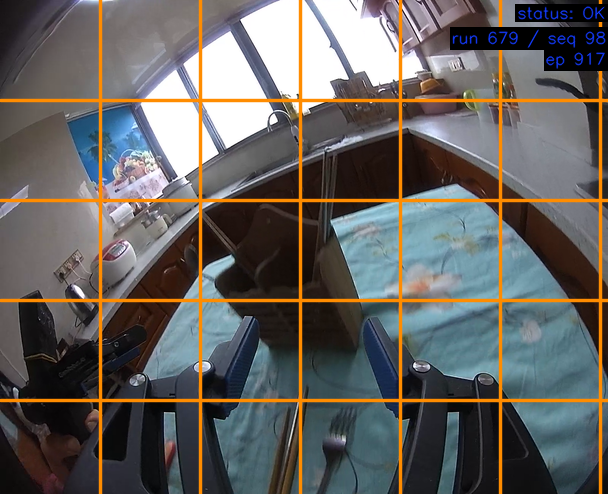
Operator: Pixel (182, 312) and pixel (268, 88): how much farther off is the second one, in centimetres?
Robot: 90.5 centimeters.
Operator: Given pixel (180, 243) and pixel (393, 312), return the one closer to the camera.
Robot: Pixel (393, 312).
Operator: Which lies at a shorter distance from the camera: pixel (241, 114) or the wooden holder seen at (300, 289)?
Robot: The wooden holder seen at (300, 289).
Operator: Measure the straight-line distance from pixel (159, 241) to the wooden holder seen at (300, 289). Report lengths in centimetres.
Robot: 137.3 centimeters.
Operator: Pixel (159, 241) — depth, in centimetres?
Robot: 123.0 centimeters.
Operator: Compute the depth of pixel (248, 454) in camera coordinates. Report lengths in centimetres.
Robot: 18.6 centimeters.
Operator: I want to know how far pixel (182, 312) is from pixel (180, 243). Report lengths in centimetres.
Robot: 84.0 centimeters.
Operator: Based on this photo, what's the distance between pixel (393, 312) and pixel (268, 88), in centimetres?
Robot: 181.5 centimeters.
